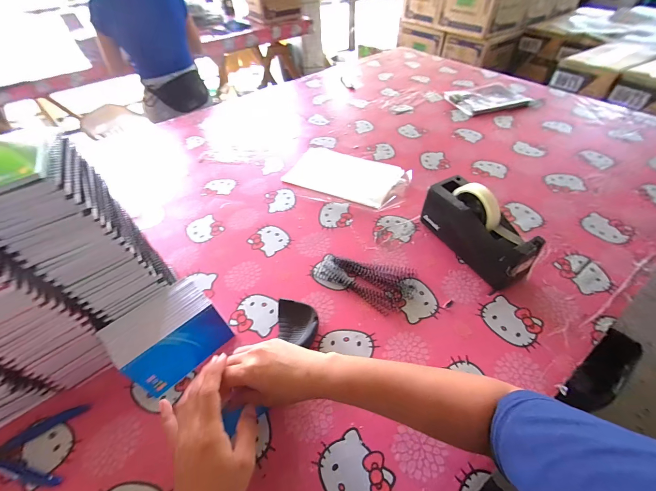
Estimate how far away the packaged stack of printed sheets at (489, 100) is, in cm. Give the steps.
Edge pixels: (444, 94), (534, 102)
Real size ≈ 30.6 cm
Size in pixels = sqrt((534 - 444)^2 + (102 - 94)^2) = 90 px
Focal length ≈ 280 px
Distance = focal length * real size / size in pixels = 280 * 30.6 / 90 = 95.2 cm
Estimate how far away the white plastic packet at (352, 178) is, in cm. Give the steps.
Edge pixels: (292, 166), (399, 193)
Real size ≈ 27.6 cm
Size in pixels = sqrt((399 - 292)^2 + (193 - 166)^2) = 110 px
Distance = focal length * real size / size in pixels = 280 * 27.6 / 110 = 70.3 cm
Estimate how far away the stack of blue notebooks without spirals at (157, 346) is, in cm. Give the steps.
Edge pixels: (120, 371), (212, 303)
Real size ≈ 17.1 cm
Size in pixels = sqrt((212 - 120)^2 + (371 - 303)^2) = 114 px
Distance = focal length * real size / size in pixels = 280 * 17.1 / 114 = 42.0 cm
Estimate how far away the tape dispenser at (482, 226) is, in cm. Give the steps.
Edge pixels: (431, 185), (527, 273)
Real size ≈ 23.2 cm
Size in pixels = sqrt((527 - 431)^2 + (273 - 185)^2) = 130 px
Distance = focal length * real size / size in pixels = 280 * 23.2 / 130 = 50.0 cm
